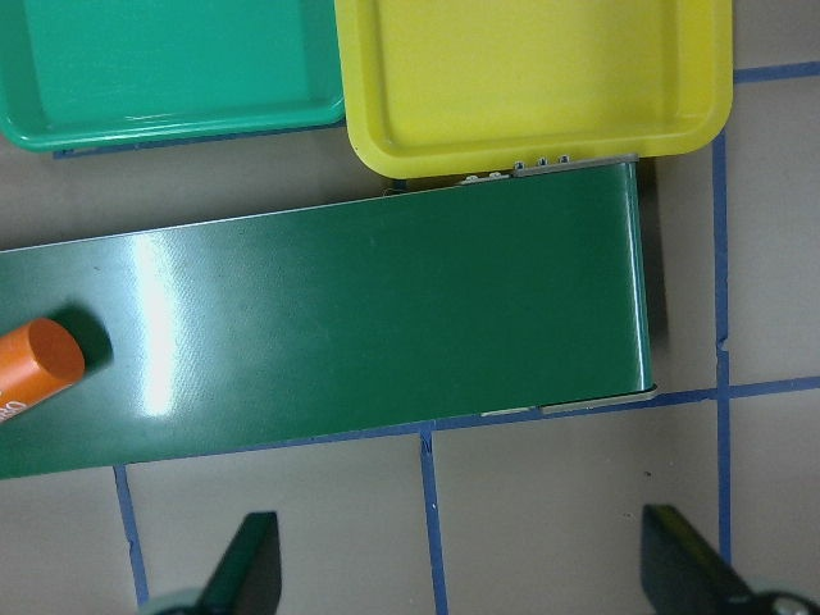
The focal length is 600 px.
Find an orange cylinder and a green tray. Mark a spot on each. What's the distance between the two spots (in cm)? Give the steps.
Orange cylinder: pixel (41, 358), depth ~ 36.7 cm
Green tray: pixel (482, 297), depth ~ 38.8 cm
Offset across the image ~ 27.7 cm
Depth offset = 38.8 - 36.7 = 2.1 cm
Distance = sqrt(offset across the image**2 + depth offset**2) = sqrt(27.7**2 + 2.1**2) = 27.8 cm
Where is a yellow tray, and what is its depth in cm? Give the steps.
Pixel: (463, 86)
Edges: (345, 89), (730, 89)
Size in the image = 730 - 345 = 385 px
Physical size ~ 26.4 cm
Depth = focal length * physical size / size in the image = 600 * 26.4 / 385 = 41.1 cm
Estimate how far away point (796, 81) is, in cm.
43.5
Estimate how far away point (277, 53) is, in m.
0.425
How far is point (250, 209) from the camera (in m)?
0.446
